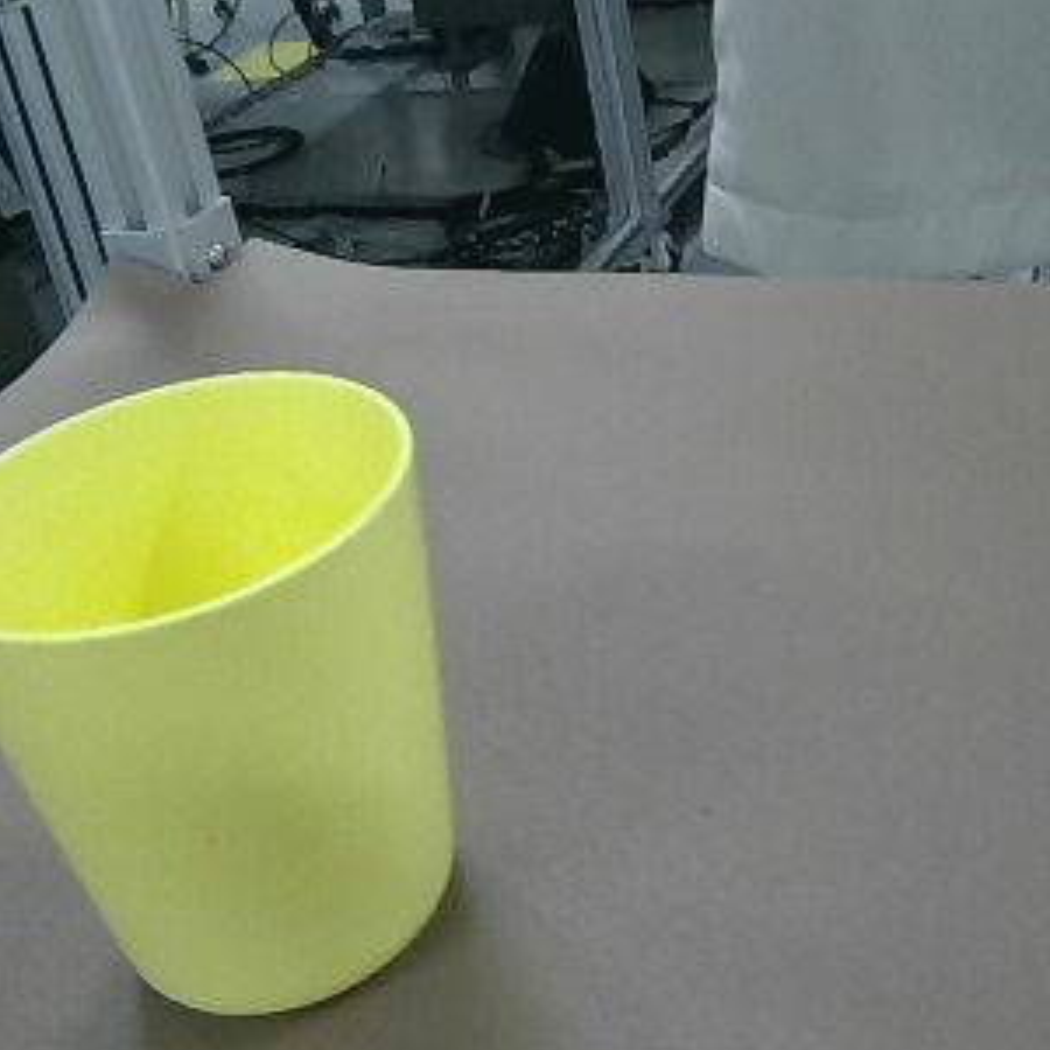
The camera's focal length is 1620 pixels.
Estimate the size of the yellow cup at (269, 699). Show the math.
Physical size ~ 11.0 cm
Endpoints: (102, 408), (408, 942)
Size in the image = sqrt((408 - 102)**2 + (942 - 408)**2) = 615 px
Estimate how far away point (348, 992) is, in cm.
27.6
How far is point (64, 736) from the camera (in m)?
0.243
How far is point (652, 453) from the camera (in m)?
0.416
